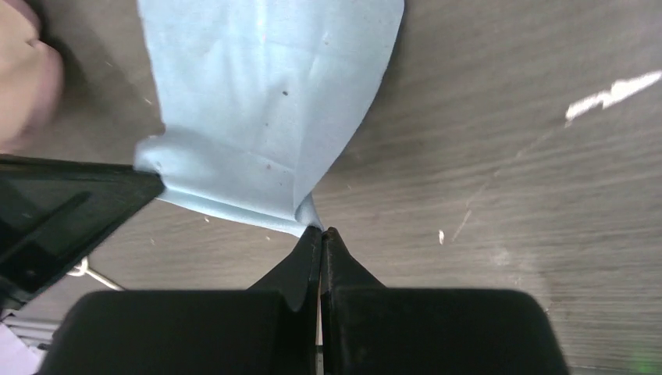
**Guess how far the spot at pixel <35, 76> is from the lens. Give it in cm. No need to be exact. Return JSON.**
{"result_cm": 19}

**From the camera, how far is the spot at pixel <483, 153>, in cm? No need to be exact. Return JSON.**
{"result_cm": 14}

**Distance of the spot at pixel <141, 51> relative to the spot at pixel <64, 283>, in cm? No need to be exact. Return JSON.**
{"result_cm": 38}

